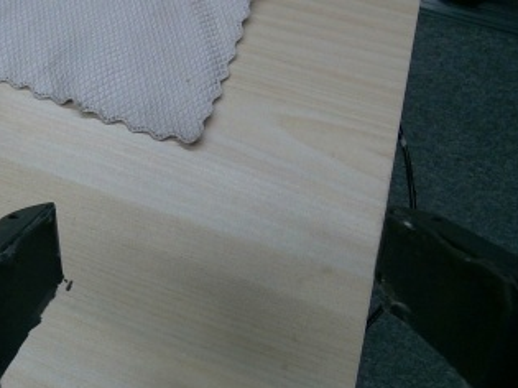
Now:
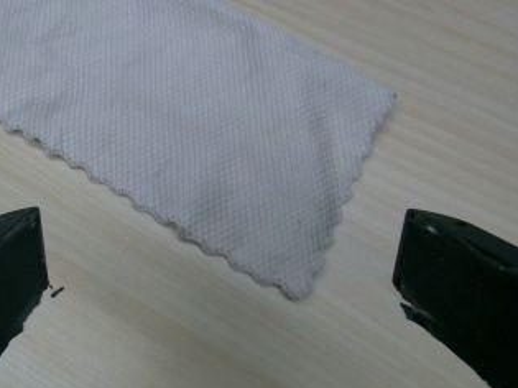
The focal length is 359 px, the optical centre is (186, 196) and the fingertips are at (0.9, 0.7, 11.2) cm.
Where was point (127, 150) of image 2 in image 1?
[24, 49]
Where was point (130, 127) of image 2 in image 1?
[25, 29]
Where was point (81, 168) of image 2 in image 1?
out of view
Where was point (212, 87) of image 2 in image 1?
out of view
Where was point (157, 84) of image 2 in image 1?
out of view
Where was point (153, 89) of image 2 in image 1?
out of view
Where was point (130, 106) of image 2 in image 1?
[24, 12]
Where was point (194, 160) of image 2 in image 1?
[87, 47]
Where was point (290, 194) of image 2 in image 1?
[178, 60]
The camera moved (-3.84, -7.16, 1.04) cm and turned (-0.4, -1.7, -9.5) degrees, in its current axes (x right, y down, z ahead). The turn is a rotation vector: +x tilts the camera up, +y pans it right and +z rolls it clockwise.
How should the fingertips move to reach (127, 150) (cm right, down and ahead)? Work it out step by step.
Same point in image 1: (24, 49)
Lens distortion: small
Corrected for the turn = (24, 49) rotated by (0.4, 1.7, 9.5) degrees = (62, 24)
Disparity in y = 24 - 150 = -126 px
Pixels from centre = 24 - 196 = -172 px
Depth = (focal length · move down - pixels from centre · move ahead) / disparity = (359 · (-7.16) - (-172) · 1.04) / (-126) = (-2570.44 - (-178.88)) / (-126) = -2391.56 / (-126) = 19.0 cm
Right of the camera = (x - centre x) · depth / focal length = (127 - 186) · 19.0 / 359 = -3.1 cm
Down from the camera = (y - centre y) · depth / focal length = (150 - 196) · 19.0 / 359 = -2.4 cm
Offset = (right, down, depth) - fingertips = (-3.1, -2.4, 19.0) - (0.9, 0.7, 11.2) = (-4.0, -3.1, 7.8) cm
Between the fingers? no
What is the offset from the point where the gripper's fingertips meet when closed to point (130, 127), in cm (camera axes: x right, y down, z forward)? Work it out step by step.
Same point in image 1: (25, 29)
Lens distortion: small
Corrected for the turn = (25, 29) rotated by (0.4, 1.7, 9.5) degrees = (67, 5)
Disparity in y = 5 - 127 = -122 px
Pixels from centre = 5 - 196 = -191 px
Depth = (focal length · move down - pixels from centre · move ahead) / disparity = (359 · (-7.16) - (-191) · 1.04) / (-122) = (-2570.44 - (-198.64)) / (-122) = -2371.8 / (-122) = 19.4 cm
Right of the camera = (x - centre x) · depth / focal length = (130 - 186) · 19.4 / 359 = -3.0 cm
Down from the camera = (y - centre y) · depth / focal length = (127 - 196) · 19.4 / 359 = -3.7 cm
Offset = (right, down, depth) - fingertips = (-3.0, -3.7, 19.4) - (0.9, 0.7, 11.2) = (-3.9, -4.4, 8.2) cm
Between the fingers? no
